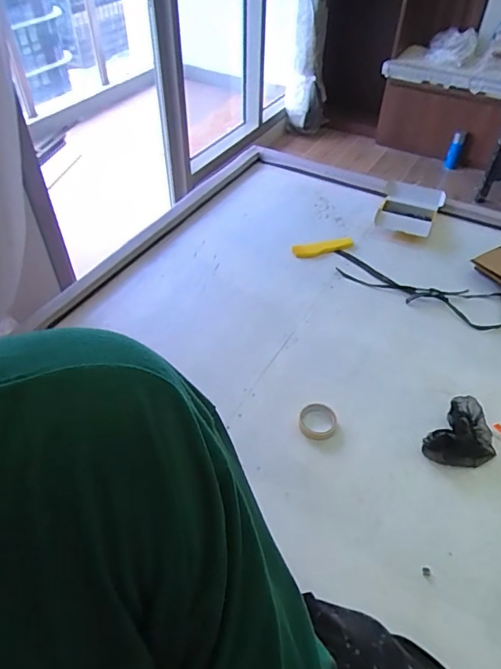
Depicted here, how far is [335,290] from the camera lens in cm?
148.2

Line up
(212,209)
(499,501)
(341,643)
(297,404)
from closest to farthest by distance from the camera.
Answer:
(341,643)
(499,501)
(297,404)
(212,209)

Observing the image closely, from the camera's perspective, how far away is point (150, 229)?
1.64m

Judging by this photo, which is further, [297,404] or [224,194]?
[224,194]

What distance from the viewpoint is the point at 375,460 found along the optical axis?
3.475ft

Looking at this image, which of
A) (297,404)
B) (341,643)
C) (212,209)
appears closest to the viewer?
(341,643)

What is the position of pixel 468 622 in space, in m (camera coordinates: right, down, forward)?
(0.393, 0.519, 0.859)

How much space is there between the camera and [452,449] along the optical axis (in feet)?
3.55

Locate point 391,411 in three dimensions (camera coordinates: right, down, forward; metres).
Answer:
(0.345, 0.187, 1.164)

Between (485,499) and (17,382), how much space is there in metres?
1.07

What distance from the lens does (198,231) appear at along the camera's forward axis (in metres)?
1.65

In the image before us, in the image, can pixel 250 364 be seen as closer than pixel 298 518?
No

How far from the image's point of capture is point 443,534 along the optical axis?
0.95m

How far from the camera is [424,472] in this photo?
1.05 metres

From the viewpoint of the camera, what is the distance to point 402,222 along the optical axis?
1671mm

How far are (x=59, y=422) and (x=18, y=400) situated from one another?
1.7cm

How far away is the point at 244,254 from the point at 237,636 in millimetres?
1414

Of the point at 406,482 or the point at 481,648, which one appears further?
the point at 406,482

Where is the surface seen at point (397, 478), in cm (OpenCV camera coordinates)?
(31.7, 31.1, 103.1)

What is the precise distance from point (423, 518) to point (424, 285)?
2.423ft

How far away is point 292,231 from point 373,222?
28.9cm

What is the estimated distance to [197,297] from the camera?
1.44 meters

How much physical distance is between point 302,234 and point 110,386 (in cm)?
156.2
